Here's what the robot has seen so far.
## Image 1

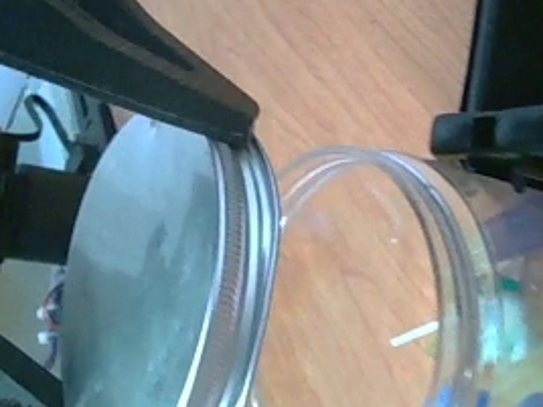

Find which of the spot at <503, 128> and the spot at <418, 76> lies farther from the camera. the spot at <418, 76>
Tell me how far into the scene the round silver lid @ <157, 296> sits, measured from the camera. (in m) 0.156 m
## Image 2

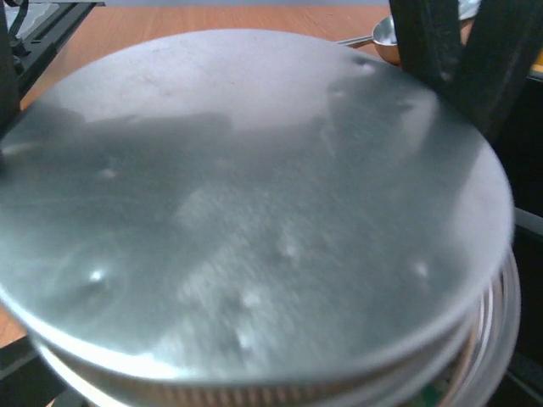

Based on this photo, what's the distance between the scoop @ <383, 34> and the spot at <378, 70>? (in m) 0.342 m
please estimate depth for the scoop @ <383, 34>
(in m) 0.358 m
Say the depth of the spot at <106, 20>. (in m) 0.446 m
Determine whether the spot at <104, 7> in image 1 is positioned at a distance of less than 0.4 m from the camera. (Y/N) Y
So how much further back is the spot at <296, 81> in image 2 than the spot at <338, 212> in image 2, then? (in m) 0.020 m
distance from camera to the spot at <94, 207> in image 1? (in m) 0.195 m
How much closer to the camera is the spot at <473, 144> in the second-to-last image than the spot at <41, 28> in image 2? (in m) 0.251 m
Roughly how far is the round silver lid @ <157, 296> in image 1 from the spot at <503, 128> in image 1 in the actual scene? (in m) 0.080 m
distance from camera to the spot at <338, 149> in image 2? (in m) 0.055 m
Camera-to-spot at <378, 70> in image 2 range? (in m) 0.071 m
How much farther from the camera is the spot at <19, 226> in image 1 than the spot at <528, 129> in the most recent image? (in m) 0.323 m
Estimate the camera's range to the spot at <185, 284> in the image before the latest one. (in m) 0.147 m
